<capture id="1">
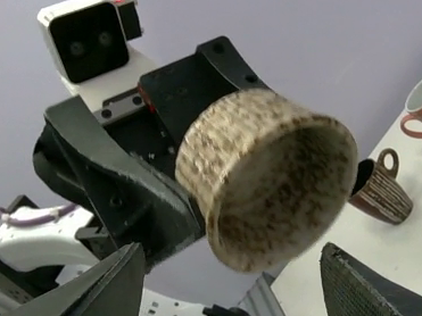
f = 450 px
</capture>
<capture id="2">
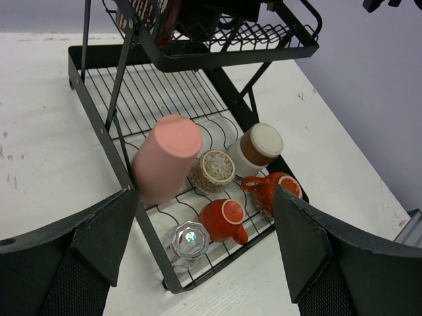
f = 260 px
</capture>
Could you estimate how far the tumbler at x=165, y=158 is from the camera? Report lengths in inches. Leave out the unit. 11.6
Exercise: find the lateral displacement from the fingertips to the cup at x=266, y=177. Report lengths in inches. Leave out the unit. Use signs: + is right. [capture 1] 0.6
